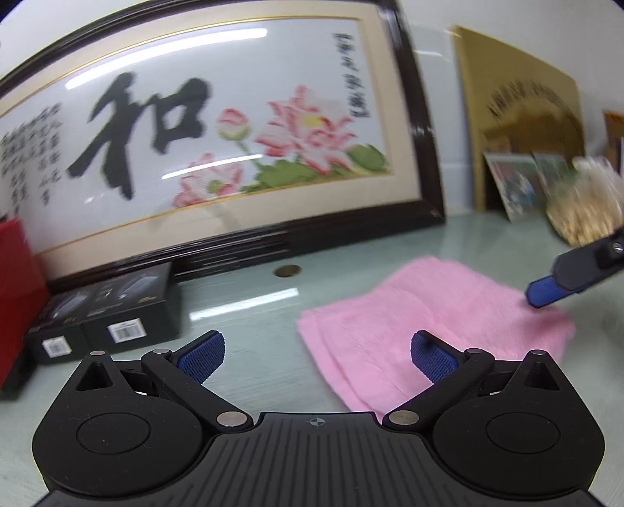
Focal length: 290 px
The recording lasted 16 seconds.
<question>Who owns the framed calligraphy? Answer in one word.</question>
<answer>Unknown</answer>
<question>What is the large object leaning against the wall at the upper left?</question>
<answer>A framed calligraphy and flower picture</answer>
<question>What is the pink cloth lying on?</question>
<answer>The pink cloth is lying on the pale green table.</answer>
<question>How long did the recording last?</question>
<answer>16 seconds</answer>
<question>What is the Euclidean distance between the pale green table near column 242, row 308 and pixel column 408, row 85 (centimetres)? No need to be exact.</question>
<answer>about 42 cm</answer>
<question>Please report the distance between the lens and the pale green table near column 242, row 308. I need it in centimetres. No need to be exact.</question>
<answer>about 31 cm</answer>
